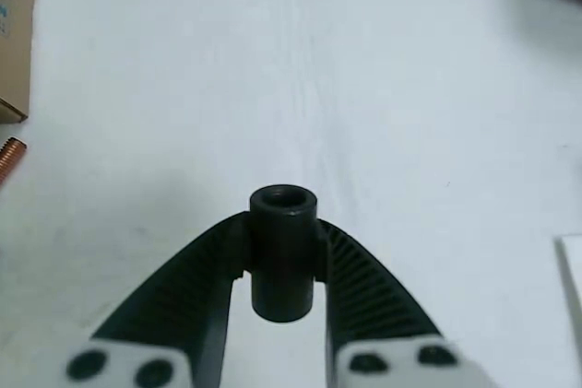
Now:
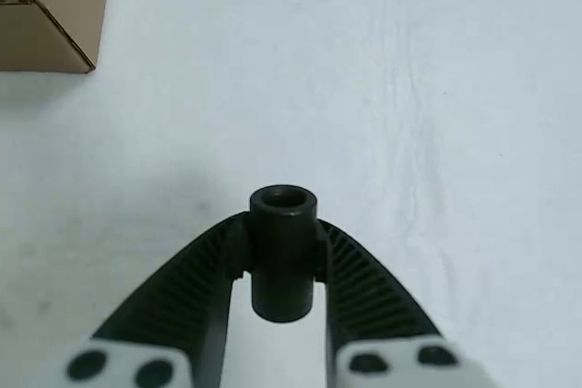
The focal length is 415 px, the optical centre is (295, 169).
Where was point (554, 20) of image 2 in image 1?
[443, 23]
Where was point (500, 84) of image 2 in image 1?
[397, 88]
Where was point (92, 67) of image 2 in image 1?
[25, 117]
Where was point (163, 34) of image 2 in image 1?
[88, 76]
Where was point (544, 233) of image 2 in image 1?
[443, 217]
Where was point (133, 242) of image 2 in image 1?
[78, 273]
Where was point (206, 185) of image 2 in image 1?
[140, 212]
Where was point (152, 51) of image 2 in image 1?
[79, 93]
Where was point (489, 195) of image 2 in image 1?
[393, 190]
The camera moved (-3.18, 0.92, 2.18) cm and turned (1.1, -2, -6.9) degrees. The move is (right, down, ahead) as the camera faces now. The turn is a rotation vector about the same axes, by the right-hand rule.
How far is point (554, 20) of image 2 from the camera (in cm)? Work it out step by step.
In image 1: (443, 23)
Lens distortion: small
Without the rotation = (443, 23) rotated by (-1.1, 2, 6.9) degrees = (475, 50)
Disparity in x = 475 - 554 = -79 px
Pixels from centre = 475 - 295 = 180 px
Depth = (focal length * move right - pixels from centre * move ahead) / disparity = (415 * (-3.18) - 180 * 2.18) / (-79) = (-1319.7 - 392.4) / (-79) = -1712.1 / (-79) = 21.7 cm
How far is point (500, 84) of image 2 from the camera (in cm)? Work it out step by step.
In image 1: (397, 88)
Lens distortion: small
Without the rotation = (397, 88) rotated by (-1.1, 2, 6.9) degrees = (421, 109)
Disparity in x = 421 - 500 = -79 px
Pixels from centre = 421 - 295 = 126 px
Depth = (focal length * move right - pixels from centre * move ahead) / disparity = (415 * (-3.18) - 126 * 2.18) / (-79) = (-1319.7 - 274.68) / (-79) = -1594.38 / (-79) = 20.2 cm
